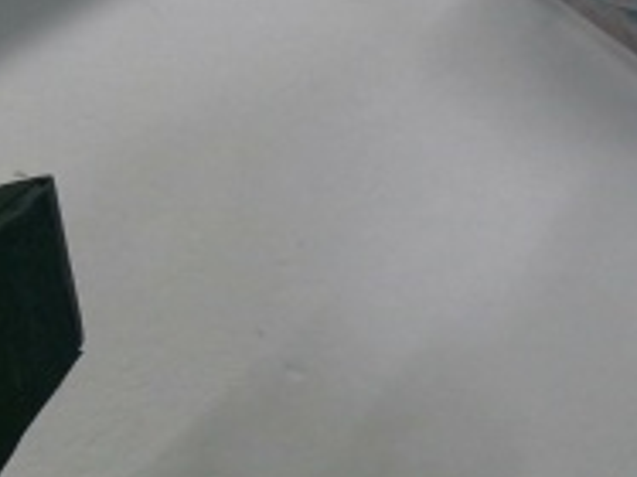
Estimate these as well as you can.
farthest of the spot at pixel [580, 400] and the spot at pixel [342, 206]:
The spot at pixel [342, 206].
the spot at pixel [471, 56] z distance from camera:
6.7 inches.
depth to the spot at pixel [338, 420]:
5.1 inches.
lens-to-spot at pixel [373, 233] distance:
5.8 inches.
